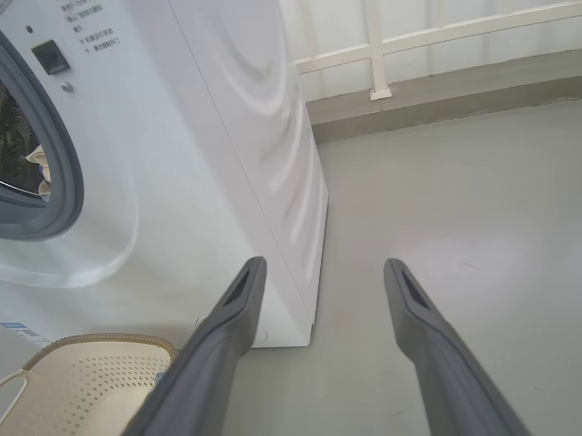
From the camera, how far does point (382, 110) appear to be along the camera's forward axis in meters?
0.873

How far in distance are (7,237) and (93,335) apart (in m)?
0.171

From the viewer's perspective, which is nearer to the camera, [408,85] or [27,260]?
[27,260]

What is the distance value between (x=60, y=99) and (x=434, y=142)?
31.81 inches

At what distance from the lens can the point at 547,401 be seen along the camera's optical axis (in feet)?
1.007

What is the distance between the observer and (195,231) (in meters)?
0.302

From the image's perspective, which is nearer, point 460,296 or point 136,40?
point 136,40

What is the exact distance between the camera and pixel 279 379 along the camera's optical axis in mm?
436

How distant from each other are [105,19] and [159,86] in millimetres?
48

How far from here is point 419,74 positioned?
968 millimetres

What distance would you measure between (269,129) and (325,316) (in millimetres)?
311

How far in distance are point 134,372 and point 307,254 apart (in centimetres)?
32.9

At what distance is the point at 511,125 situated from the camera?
739mm

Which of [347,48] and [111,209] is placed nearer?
[111,209]

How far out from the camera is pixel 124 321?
1.505 feet

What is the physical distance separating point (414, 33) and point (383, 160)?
400mm

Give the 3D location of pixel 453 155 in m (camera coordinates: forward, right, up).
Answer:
(0.721, 0.416, 0.160)

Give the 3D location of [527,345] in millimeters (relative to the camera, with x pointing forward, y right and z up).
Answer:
(357, 310, -168)

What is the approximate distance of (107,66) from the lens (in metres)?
0.208

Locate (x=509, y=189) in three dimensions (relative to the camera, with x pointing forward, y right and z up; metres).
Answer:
(0.574, 0.455, 0.060)

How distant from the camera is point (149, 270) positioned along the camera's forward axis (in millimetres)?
359

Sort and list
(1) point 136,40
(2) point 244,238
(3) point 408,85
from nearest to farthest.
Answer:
(1) point 136,40 < (2) point 244,238 < (3) point 408,85

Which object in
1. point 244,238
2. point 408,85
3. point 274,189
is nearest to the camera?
point 244,238
